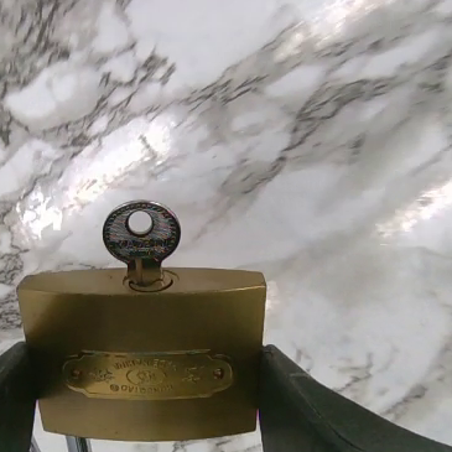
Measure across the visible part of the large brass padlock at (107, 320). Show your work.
True size ≈ 6.5 cm
Edges: (22, 320), (263, 320)
Size in pixels = 263 - 22 = 241 px
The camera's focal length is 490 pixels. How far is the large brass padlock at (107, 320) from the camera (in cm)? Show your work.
Depth = focal length * true size / size in pixels = 490 * 6.5 / 241 = 13.2 cm
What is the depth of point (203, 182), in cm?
20.2
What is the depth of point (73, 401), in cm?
14.0
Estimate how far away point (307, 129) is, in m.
0.192
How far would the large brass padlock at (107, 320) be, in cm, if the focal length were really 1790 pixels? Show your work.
Depth = focal length * true size / size in pixels = 1790 * 6.5 / 241 = 48.3 cm
